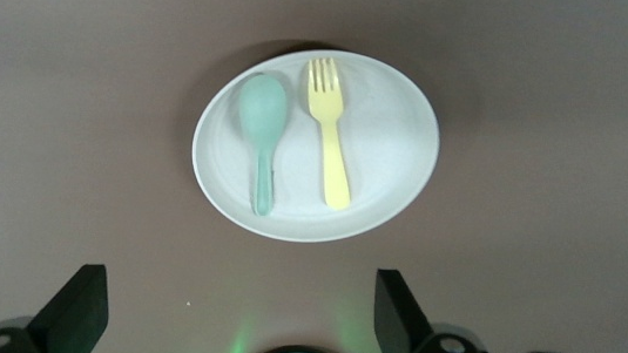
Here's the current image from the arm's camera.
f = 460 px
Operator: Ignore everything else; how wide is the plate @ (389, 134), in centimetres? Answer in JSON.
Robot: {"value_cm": 20.1}
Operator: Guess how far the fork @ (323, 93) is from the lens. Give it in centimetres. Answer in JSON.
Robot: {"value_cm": 35.0}
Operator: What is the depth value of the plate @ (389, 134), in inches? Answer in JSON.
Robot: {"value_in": 15.3}
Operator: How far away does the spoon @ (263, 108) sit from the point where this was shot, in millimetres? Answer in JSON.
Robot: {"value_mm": 347}
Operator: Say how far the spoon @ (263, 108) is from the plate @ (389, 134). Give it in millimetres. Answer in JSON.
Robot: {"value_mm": 116}
